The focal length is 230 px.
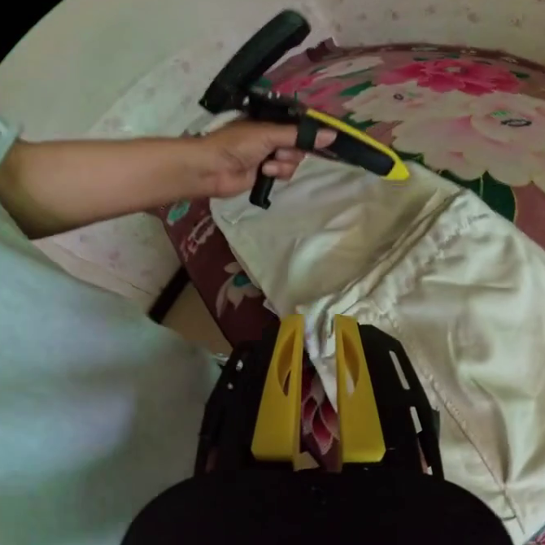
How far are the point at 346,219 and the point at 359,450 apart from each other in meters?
0.339

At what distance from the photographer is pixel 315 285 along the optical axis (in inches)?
12.52

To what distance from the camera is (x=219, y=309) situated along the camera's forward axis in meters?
0.483

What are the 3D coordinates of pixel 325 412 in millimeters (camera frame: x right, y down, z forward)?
(65, 181, 251)

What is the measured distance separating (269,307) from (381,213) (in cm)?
23.4

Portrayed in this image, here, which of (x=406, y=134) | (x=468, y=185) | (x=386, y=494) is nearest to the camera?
(x=386, y=494)

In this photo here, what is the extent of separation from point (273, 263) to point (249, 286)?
9.6cm

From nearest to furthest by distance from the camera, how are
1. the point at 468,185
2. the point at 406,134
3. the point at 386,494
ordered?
the point at 386,494 < the point at 468,185 < the point at 406,134

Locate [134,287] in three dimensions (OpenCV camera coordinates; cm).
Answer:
(-137.8, 9.0, 210.2)

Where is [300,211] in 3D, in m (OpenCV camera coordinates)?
(0.048, -0.113, 0.416)

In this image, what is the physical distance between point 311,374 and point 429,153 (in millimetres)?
497

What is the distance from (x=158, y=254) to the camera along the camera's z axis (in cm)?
209.0

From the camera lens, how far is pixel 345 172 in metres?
0.407

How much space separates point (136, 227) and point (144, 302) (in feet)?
2.456

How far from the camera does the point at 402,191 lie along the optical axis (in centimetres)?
30.1

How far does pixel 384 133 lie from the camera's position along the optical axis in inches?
19.49

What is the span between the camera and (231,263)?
1.717ft

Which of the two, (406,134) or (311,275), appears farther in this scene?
(406,134)

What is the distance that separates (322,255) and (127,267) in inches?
87.29

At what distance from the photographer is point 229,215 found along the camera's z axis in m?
0.500

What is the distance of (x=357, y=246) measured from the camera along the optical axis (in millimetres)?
316

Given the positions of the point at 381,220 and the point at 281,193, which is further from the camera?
the point at 281,193
